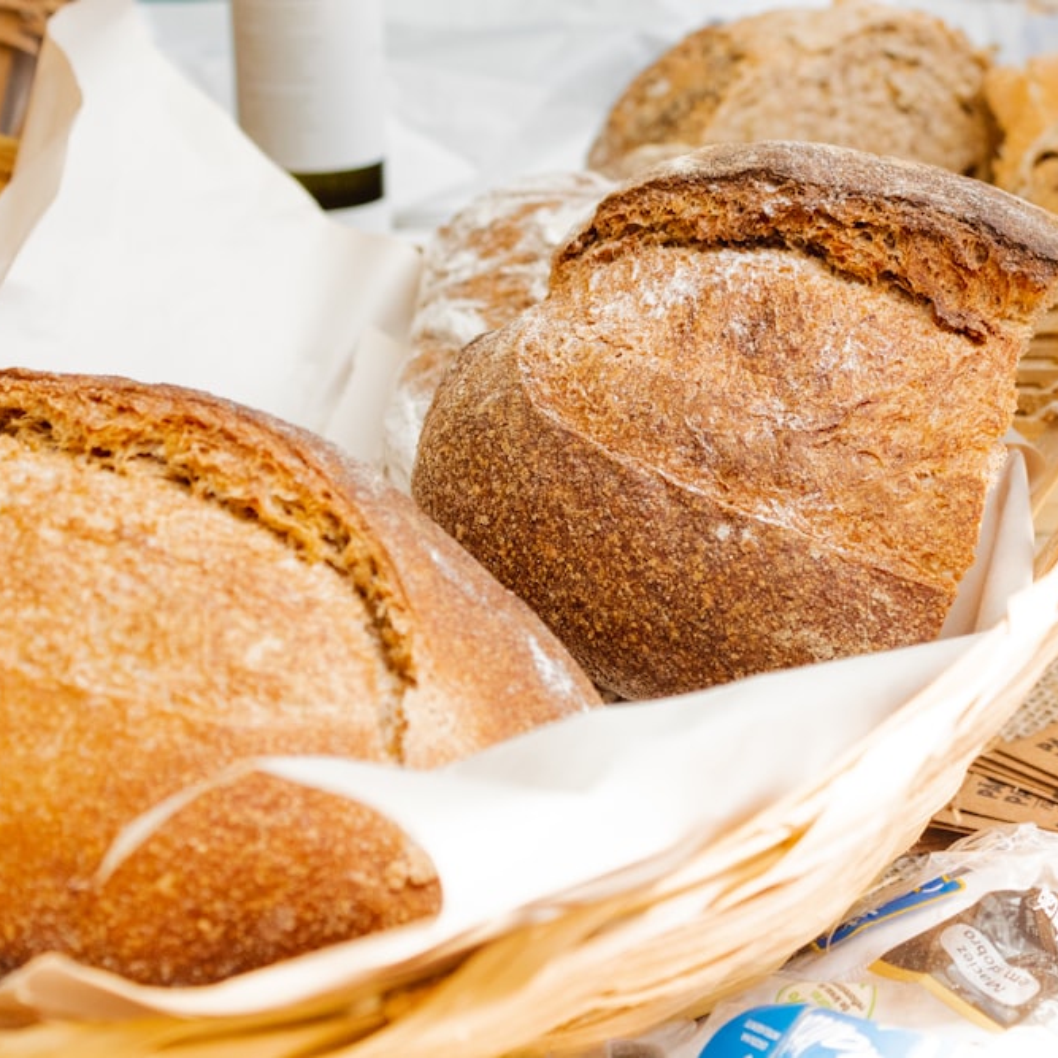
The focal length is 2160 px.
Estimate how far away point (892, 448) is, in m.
0.61
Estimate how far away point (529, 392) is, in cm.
63.3
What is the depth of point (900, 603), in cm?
60.4
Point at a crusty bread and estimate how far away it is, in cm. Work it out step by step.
Location: (746, 410)
Edges: (498, 576), (1055, 219)
Size in pixels = sqrt((1055 - 498)**2 + (576 - 219)**2) = 662 px
True size ~ 19.0 cm
Depth = focal length * true size / size in pixels = 2160 * 19.0 / 662 = 62.0 cm
